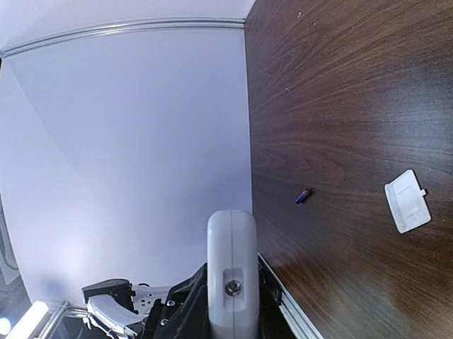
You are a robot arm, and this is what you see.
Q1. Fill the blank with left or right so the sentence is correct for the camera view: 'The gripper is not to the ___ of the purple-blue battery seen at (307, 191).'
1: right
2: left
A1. 1

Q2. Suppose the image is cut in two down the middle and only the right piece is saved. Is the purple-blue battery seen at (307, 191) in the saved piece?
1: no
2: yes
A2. 2

